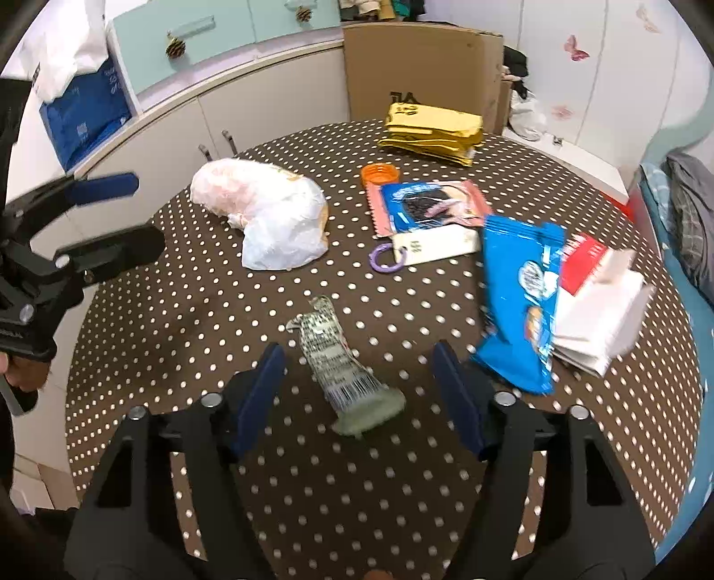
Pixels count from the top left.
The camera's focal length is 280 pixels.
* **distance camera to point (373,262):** 16.7 cm.
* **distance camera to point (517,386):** 11.5 cm.
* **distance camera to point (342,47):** 66.8 cm.
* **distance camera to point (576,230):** 17.6 cm.
